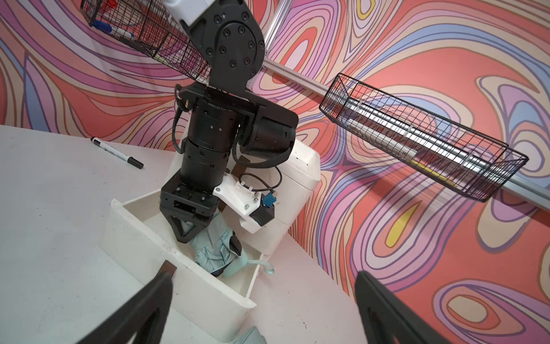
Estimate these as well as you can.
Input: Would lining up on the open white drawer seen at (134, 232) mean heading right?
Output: No
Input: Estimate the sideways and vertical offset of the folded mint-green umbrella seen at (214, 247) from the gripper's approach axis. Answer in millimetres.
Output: It's 91 millimetres left and 171 millimetres down.
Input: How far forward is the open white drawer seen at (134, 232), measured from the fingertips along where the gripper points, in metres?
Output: 0.154 metres along the approach axis.
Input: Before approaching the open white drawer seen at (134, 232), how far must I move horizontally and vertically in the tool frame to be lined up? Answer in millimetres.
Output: You'd move 197 millimetres left and 115 millimetres down.
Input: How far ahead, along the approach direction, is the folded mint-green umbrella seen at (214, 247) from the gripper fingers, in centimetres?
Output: I'd say 18.1 centimetres.
